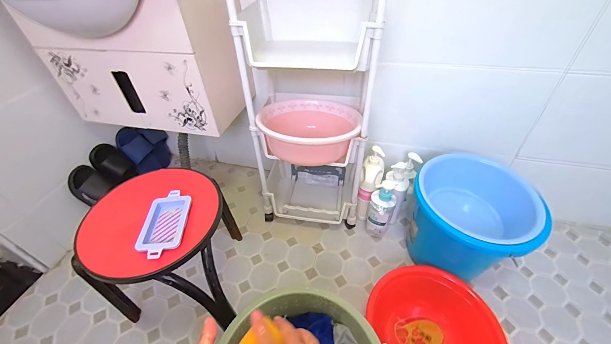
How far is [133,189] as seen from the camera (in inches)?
25.49

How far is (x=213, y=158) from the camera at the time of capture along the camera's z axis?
4.351 ft

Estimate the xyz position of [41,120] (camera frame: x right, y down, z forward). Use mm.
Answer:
(-923, -180, 964)

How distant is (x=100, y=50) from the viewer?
745 mm

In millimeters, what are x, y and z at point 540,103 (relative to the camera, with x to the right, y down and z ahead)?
(679, -196, 796)

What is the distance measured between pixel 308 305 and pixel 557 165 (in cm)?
91.5

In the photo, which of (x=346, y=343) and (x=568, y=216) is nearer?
(x=346, y=343)

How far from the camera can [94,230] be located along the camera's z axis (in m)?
0.576

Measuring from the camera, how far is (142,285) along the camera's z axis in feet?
2.986

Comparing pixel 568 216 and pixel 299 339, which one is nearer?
pixel 299 339

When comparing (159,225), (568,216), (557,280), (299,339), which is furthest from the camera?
(568,216)

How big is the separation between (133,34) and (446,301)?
109.6cm

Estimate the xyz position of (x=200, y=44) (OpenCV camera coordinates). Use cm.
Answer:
(-26.3, -31.8, 69.1)

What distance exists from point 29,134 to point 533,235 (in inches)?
61.43

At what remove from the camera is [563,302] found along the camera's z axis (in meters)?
0.846

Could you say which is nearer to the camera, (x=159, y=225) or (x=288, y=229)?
(x=159, y=225)

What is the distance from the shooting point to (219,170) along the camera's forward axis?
1290 mm

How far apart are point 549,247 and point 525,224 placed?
35.7cm

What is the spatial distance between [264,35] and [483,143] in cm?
78.3

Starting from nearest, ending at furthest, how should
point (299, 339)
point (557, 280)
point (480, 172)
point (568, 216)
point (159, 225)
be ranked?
1. point (299, 339)
2. point (159, 225)
3. point (480, 172)
4. point (557, 280)
5. point (568, 216)

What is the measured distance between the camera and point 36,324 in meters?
0.829

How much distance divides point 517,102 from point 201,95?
918mm

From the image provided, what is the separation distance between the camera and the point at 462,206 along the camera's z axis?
859 millimetres
